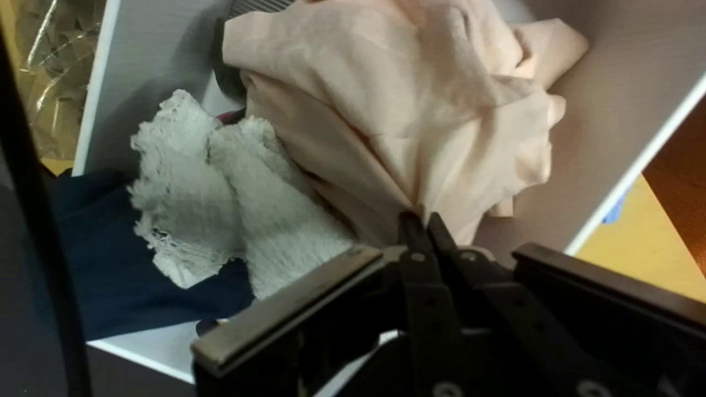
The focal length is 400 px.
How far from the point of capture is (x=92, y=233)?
0.838 ft

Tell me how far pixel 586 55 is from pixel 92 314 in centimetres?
39.1

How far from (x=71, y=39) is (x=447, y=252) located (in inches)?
10.66

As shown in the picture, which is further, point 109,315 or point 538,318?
point 109,315

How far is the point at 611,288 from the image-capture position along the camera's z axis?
0.106 meters

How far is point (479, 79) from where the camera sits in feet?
0.562

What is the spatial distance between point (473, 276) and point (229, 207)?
125 millimetres

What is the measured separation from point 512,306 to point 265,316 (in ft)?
0.193

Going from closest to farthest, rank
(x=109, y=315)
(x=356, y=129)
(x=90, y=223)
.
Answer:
(x=356, y=129)
(x=90, y=223)
(x=109, y=315)

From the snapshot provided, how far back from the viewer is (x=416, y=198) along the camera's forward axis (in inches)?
6.61

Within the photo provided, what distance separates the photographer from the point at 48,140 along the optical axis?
0.261 m

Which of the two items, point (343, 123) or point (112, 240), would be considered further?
point (112, 240)

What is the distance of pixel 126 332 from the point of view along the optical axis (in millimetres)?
299

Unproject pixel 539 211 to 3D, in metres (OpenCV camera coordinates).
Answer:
(0.127, 0.008, 0.277)

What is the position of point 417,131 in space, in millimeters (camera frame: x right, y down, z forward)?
(28, -29, 175)

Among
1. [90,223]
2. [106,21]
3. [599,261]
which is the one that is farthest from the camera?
[599,261]

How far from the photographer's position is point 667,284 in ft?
1.384

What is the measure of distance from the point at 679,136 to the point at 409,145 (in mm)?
620

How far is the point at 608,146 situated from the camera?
0.239m

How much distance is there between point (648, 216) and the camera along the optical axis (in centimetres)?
39.4

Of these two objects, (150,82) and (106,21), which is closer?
(106,21)

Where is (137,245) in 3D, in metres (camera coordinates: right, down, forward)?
(-0.144, 0.030, 0.271)

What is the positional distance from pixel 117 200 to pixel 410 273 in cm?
21.6
